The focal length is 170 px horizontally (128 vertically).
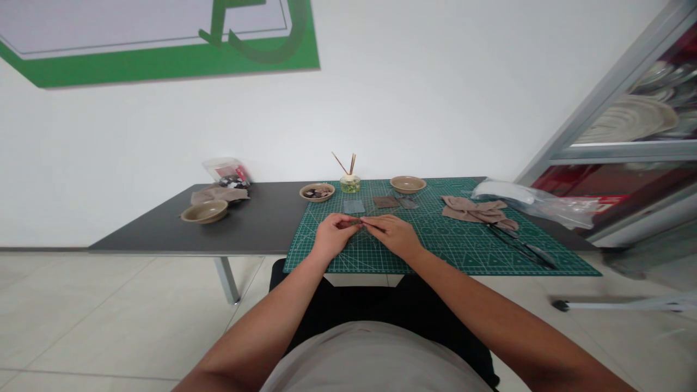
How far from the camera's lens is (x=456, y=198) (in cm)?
49.9

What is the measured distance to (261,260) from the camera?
114.0 cm

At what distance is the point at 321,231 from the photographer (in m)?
0.348

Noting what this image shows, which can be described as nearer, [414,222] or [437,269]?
[437,269]

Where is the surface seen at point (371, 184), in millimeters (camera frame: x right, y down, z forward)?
(97, -63, 641)

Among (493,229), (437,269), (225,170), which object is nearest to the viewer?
(437,269)

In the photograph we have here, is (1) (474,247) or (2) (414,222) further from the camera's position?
(2) (414,222)

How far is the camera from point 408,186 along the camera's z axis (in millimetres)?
569

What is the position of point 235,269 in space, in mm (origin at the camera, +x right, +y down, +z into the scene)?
(-699, 621, 1080)

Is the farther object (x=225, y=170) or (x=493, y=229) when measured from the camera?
(x=225, y=170)

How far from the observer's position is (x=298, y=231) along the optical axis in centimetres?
44.0

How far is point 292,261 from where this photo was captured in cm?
37.4

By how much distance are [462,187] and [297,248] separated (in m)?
0.585

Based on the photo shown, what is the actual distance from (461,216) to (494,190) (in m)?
0.172

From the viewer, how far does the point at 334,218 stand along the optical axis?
370 mm

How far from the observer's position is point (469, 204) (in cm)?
46.9

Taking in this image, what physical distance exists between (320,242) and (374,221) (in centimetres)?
12.5

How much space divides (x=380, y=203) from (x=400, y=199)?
70mm

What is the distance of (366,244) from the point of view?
15.44 inches

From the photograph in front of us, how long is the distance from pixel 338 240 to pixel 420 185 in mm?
382

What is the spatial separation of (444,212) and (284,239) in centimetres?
49.9

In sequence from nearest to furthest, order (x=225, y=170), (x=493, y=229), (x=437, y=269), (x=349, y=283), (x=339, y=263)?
(x=437, y=269) → (x=339, y=263) → (x=493, y=229) → (x=225, y=170) → (x=349, y=283)

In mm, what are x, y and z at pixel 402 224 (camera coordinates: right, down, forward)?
(114, 75, 342)
